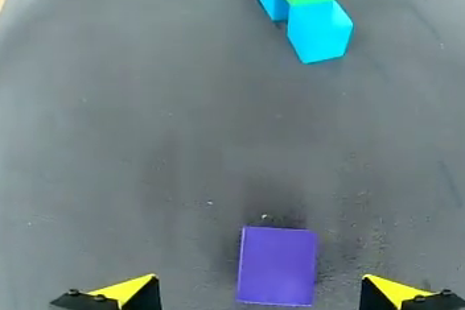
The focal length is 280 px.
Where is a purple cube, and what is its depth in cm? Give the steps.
Pixel: (276, 265)
Endpoints: (238, 263), (316, 269)
Apparent size = √((316 - 238)² + (269 - 263)²) = 78 px
Physical size ≈ 3.0 cm
Distance from the camera = focal length · physical size / apparent size = 280 · 3.0 / 78 = 10.8 cm
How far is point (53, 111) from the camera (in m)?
0.157
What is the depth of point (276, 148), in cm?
14.9
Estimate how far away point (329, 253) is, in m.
0.133
